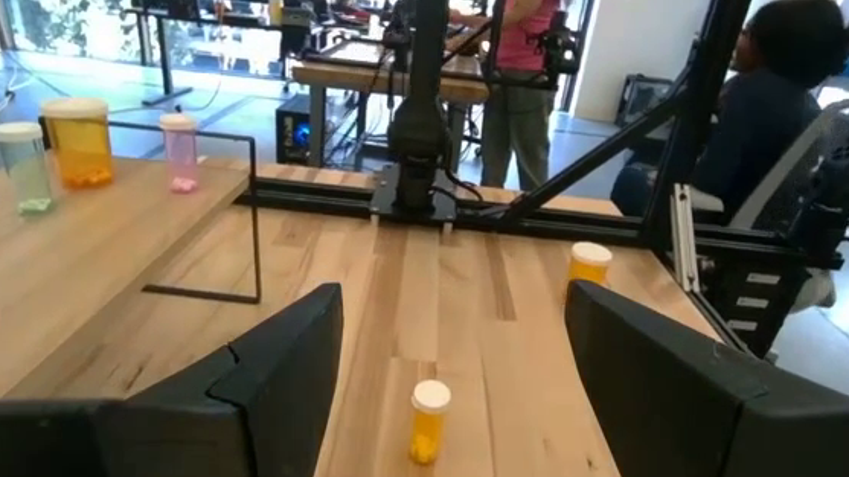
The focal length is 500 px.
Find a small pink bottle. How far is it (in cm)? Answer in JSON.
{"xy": [179, 124], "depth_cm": 39.3}
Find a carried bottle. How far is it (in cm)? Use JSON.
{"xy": [19, 134], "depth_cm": 33.4}
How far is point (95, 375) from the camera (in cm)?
41.2
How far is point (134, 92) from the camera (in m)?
4.15
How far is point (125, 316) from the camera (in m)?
0.49
